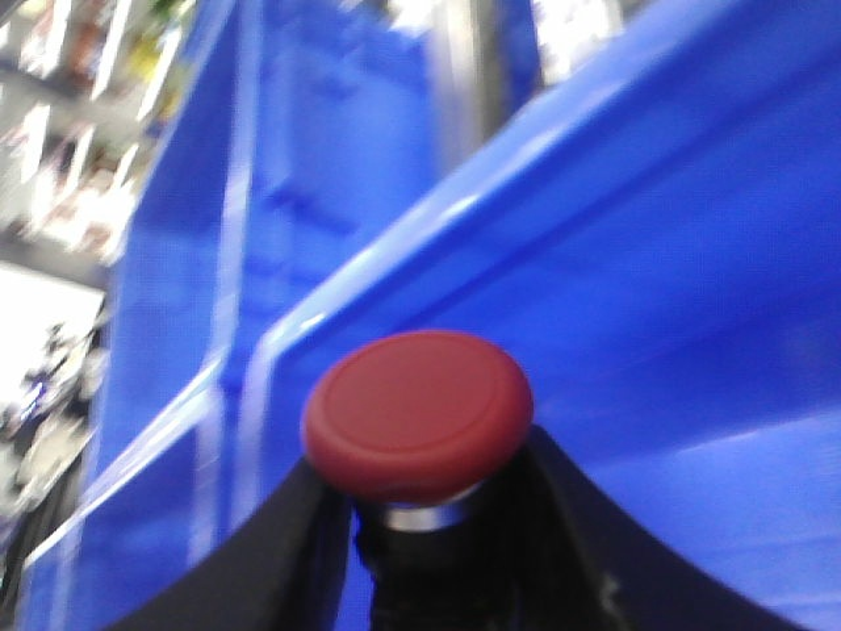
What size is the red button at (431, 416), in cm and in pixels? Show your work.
Physical size ≈ 3.3 cm
Edge pixels: (304, 416), (531, 416)
Size in pixels = 531 − 304 = 227 px
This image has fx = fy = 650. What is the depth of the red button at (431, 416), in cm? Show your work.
Depth = focal length × physical size ÷ size in pixels = 650 × 3.3 ÷ 227 = 9.4 cm
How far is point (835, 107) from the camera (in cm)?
15.2
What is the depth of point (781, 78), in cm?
14.3
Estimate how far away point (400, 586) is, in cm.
9.6
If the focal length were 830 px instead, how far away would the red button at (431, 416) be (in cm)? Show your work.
Depth = focal length × physical size ÷ size in pixels = 830 × 3.3 ÷ 227 = 12.1 cm
